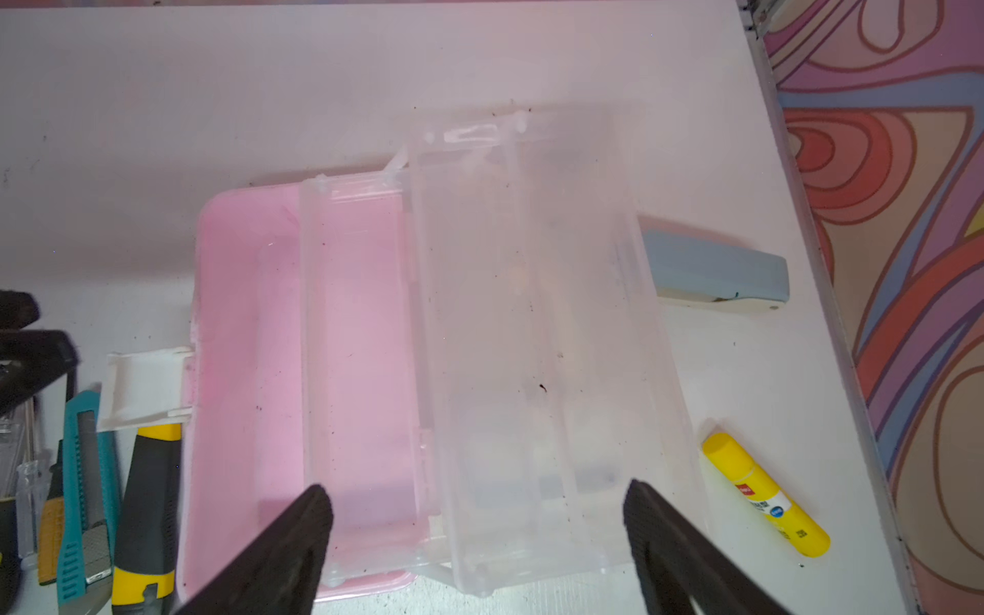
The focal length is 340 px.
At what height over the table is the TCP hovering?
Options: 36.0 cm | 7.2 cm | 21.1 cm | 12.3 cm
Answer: 21.1 cm
